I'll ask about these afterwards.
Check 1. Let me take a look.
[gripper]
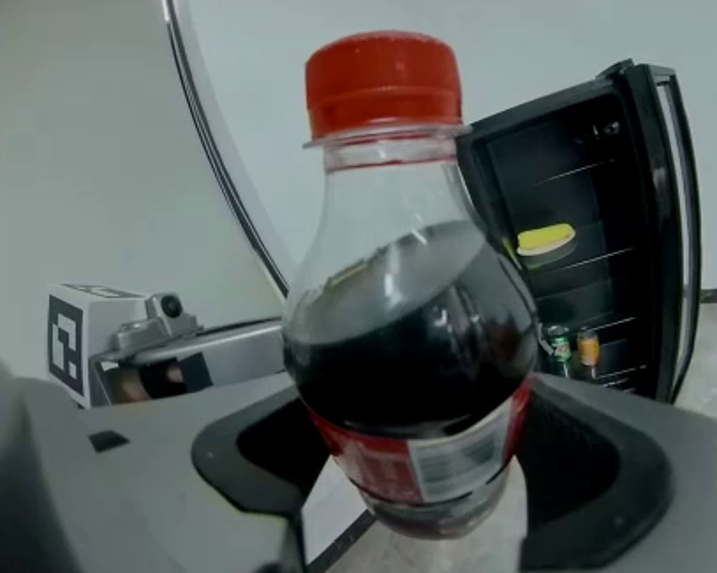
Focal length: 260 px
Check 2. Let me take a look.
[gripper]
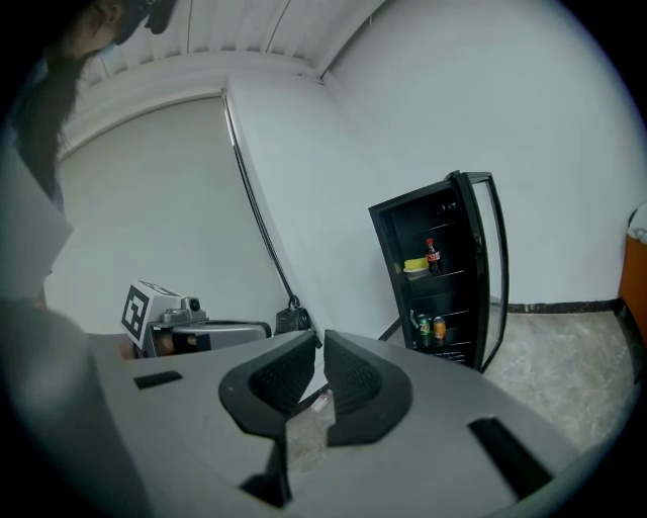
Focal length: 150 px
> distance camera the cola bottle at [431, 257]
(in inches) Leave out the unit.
23.9
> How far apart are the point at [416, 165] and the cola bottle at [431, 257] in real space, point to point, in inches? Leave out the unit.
32.6
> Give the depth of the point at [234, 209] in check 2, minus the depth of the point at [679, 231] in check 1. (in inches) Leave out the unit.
25.1
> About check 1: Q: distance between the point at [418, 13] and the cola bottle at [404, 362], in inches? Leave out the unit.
59.7
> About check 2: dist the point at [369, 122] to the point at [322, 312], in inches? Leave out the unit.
63.1
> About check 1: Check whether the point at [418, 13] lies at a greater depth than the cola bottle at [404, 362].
yes
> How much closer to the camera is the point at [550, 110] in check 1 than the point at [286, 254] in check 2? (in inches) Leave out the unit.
20.0
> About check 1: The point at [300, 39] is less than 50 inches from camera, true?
yes
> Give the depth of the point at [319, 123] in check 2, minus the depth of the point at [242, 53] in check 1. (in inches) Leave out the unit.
17.4
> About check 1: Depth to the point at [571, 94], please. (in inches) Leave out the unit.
11.8
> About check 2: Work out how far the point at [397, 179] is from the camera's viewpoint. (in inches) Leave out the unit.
44.5
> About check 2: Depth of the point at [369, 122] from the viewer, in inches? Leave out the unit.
42.3
